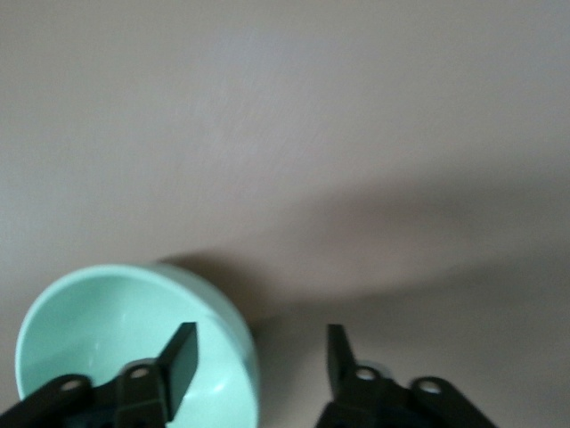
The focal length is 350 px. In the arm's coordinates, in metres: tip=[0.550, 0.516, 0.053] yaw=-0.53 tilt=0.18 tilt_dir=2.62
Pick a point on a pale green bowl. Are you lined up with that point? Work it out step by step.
Pale green bowl: pixel (105, 316)
Going straight down, the gripper lands at: (283, 302)
Offset right in the image ≈ -0.110 m
Offset up in the image ≈ -0.009 m
Image right, in the arm's axes = (cos(yaw), sin(yaw)) = (cos(-0.53), sin(-0.53)) = (0.863, -0.506)
Image up, in the arm's axes = (-sin(yaw), cos(yaw)) = (0.506, 0.863)
Move = offset right · image right + offset up · image up = -0.110 · (0.863, -0.506) + (-0.009) · (0.506, 0.863) = (-0.099, 0.048) m
Goal = tip + move = (0.550, 0.516) + (-0.099, 0.048) = (0.451, 0.564) m
Length of the move = √((-0.099)² + 0.048²) = 0.110 m
Lined up (within 0.02 m)? 0.110 ≥ 0.02, so no
